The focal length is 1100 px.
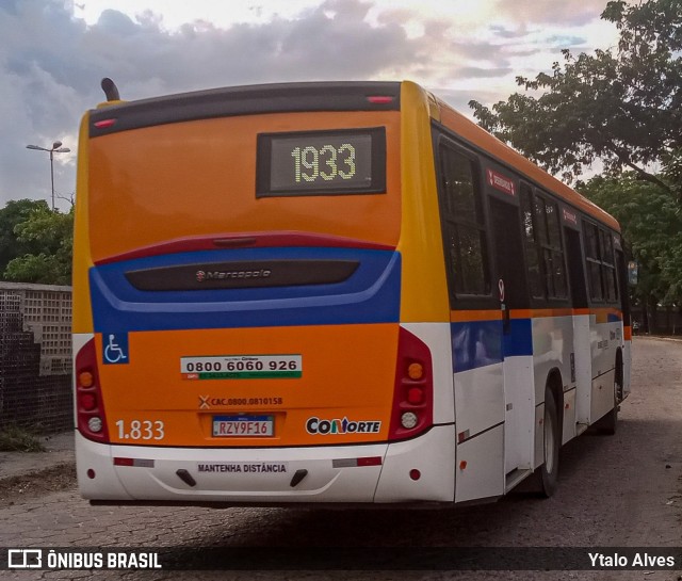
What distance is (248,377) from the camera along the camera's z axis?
6.91 m

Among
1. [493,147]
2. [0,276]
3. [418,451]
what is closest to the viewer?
[418,451]

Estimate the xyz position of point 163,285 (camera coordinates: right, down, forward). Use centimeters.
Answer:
(-115, -3, 714)

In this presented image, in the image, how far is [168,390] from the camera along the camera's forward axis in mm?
7059

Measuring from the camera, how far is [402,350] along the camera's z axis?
669 centimetres

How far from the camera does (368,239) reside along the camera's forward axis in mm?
6781

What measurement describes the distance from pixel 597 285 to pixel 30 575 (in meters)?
8.35

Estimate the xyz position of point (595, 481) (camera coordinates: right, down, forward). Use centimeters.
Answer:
(255, 191, 1102)

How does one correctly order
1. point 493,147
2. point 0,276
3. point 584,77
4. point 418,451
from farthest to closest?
point 0,276, point 584,77, point 493,147, point 418,451

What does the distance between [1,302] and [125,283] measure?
736cm

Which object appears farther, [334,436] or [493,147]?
[493,147]

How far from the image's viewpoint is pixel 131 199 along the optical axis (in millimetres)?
7273

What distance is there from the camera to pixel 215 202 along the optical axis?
23.2 ft

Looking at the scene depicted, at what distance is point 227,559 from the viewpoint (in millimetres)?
7629

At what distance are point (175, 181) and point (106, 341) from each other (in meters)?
1.15

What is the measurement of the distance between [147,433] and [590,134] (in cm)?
2475

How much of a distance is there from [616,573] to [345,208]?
293cm

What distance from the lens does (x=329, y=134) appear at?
695 cm

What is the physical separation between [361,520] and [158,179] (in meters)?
3.46

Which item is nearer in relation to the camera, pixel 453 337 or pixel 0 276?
pixel 453 337

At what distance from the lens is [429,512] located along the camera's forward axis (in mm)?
9289

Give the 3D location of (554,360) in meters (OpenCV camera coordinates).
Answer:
(1.99, 0.66, 10.26)
